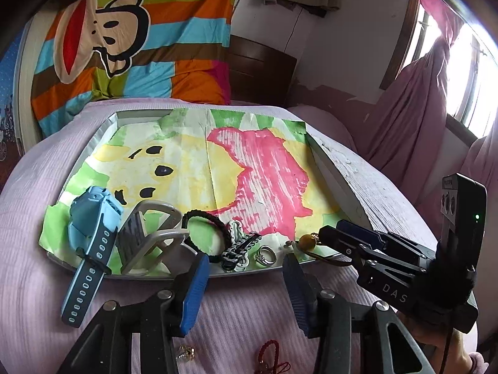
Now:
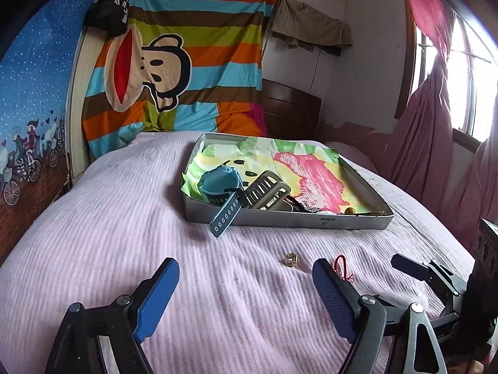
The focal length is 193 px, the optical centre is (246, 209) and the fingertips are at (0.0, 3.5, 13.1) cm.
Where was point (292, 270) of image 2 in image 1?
[187, 368]
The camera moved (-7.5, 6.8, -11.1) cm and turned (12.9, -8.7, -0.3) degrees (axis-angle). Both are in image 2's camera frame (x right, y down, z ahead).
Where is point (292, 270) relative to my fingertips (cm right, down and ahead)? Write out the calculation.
In image 1: (187, 368)
Lens distortion: too large to triangulate
Depth: about 18.1 cm
Right of the camera: about 4.6 cm
Down from the camera: about 6.0 cm
From the fingertips = (right, down, depth) - fingertips = (4.6, 6.0, 18.1) - (0.0, 3.5, 13.1) = (4.6, 2.5, 5.0) cm
Between the fingers? no
